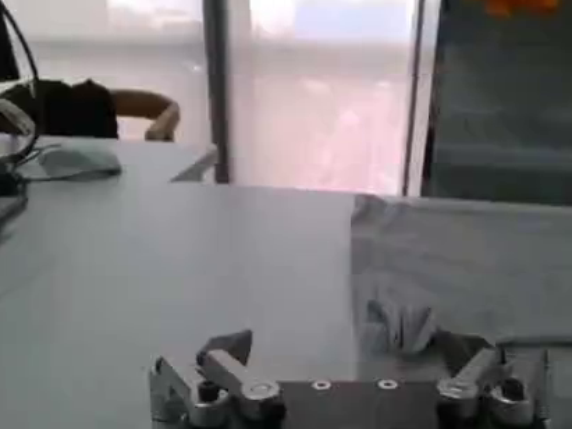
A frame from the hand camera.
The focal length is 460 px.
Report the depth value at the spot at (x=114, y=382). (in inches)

9.9

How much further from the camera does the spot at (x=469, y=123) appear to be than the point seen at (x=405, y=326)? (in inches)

37.2

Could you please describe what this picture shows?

A robot gripper is over a white table with grey fabric spread on the right side, with a chair at the upper left and bright window panels in the background.

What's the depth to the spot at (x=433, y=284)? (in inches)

13.4

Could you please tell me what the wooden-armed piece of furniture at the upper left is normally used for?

It is a chair, which is normally used for sitting on.

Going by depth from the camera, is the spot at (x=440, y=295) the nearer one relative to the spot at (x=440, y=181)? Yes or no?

Yes.

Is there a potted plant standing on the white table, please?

No, there is no potted plant on the table.

